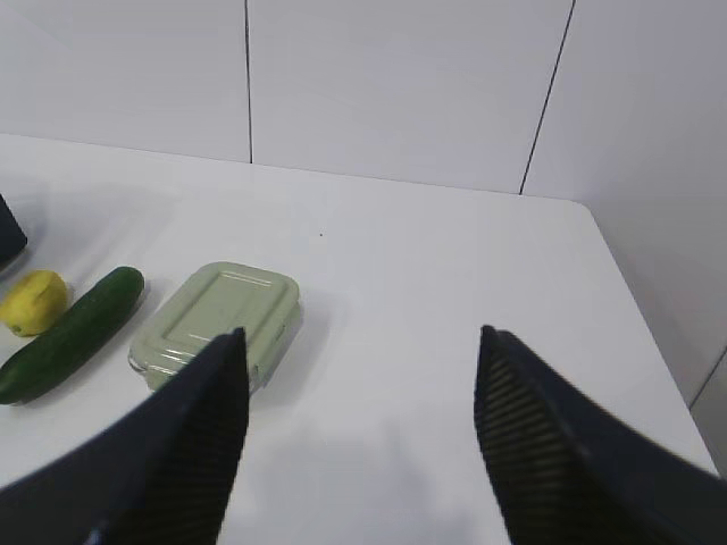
### What is the distance between the camera and the spot at pixel column 660, row 397 in m? Return JSON.
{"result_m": 0.505}

### How much more depth does the spot at pixel column 99, row 103 have than the spot at pixel column 451, row 304 in m? Return JSON.
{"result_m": 0.214}

### Tell me how far into the scene the spot at pixel column 291, row 346 sits, measured from the camera. In m, please. Return JSON.
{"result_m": 0.520}

